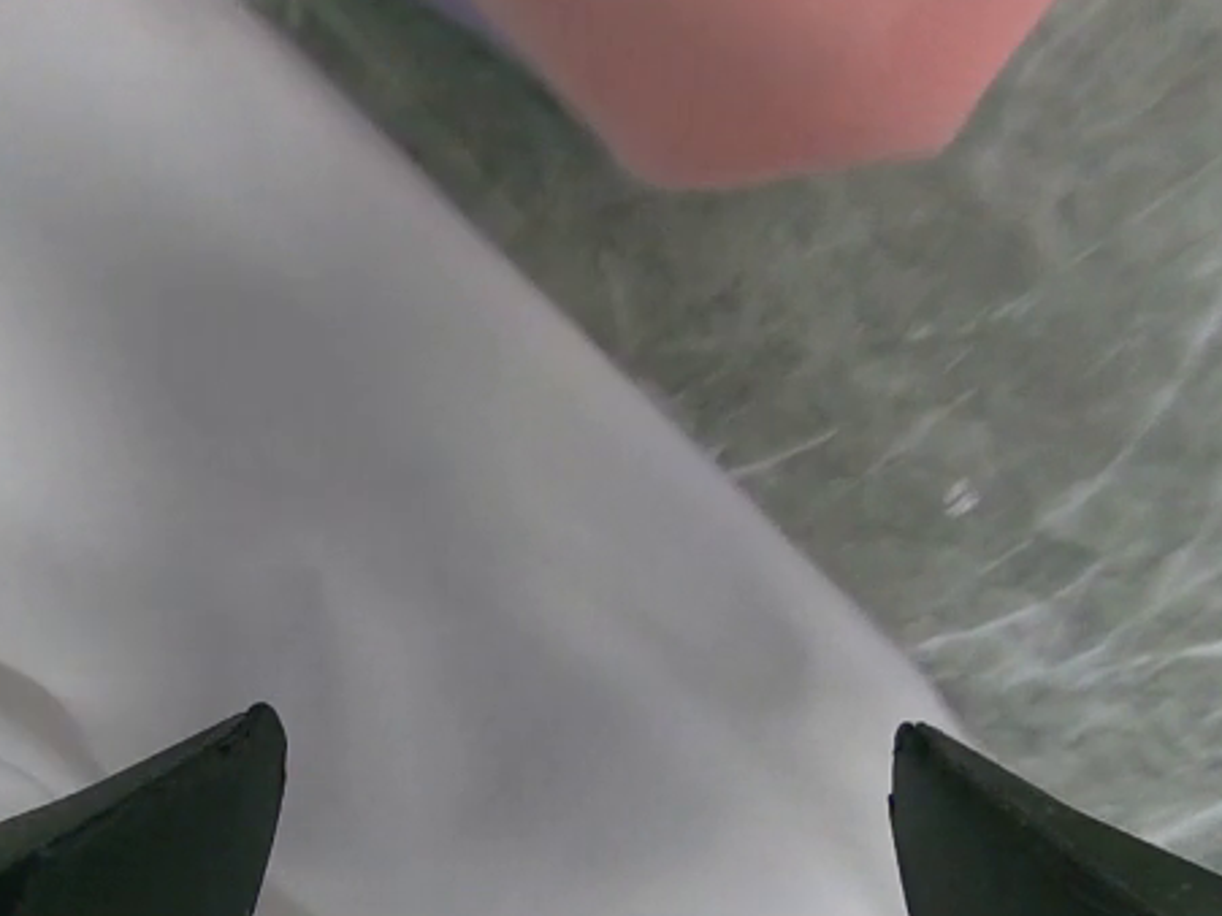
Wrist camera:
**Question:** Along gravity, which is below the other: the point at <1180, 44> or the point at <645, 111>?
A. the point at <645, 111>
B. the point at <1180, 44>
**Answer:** B. the point at <1180, 44>

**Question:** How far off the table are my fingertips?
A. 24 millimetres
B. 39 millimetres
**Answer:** B. 39 millimetres

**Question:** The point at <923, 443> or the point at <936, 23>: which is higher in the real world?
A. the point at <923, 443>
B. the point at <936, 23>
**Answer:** B. the point at <936, 23>

